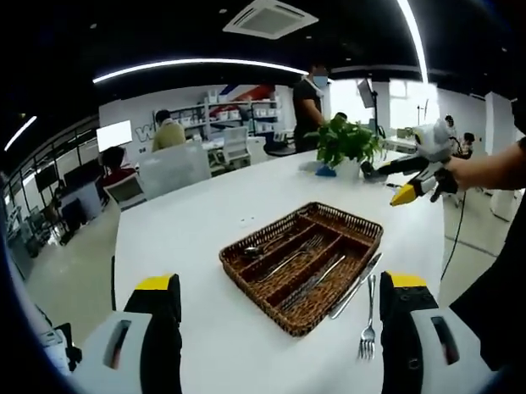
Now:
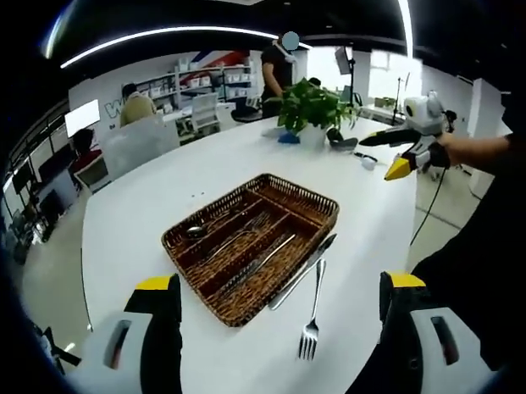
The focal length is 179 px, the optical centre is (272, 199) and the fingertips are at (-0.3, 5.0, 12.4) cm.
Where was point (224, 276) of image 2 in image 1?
[288, 290]
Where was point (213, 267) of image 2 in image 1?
[272, 283]
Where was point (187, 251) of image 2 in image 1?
[248, 267]
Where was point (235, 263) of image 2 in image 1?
[297, 279]
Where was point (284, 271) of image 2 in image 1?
[341, 285]
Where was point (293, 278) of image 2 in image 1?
[349, 291]
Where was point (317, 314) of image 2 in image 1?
[373, 321]
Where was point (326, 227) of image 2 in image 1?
[374, 246]
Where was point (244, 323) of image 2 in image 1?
[308, 331]
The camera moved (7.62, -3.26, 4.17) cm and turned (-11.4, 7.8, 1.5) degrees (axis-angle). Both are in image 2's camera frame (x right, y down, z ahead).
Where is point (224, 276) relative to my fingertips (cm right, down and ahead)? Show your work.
Same point in image 1: (288, 290)
Lens distortion: too large to triangulate
Estimated depth ≈ 29.7 cm
Right of the camera ≈ -8.7 cm
Down from the camera ≈ 14.0 cm
Offset = (right, down, depth) − fingertips = (-8.7, 14.0, 29.7) − (-0.3, 5.0, 12.4) = (-8.4, 9.0, 17.3) cm
Between the fingers? no
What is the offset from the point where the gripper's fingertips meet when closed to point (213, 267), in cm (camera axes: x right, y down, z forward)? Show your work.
Same point in image 1: (272, 283)
Lens distortion: too large to triangulate
Estimated depth ≈ 33.2 cm
Right of the camera ≈ -12.1 cm
Down from the camera ≈ 13.8 cm
Offset = (right, down, depth) − fingertips = (-12.1, 13.8, 33.2) − (-0.3, 5.0, 12.4) = (-11.8, 8.8, 20.8) cm
Between the fingers? no
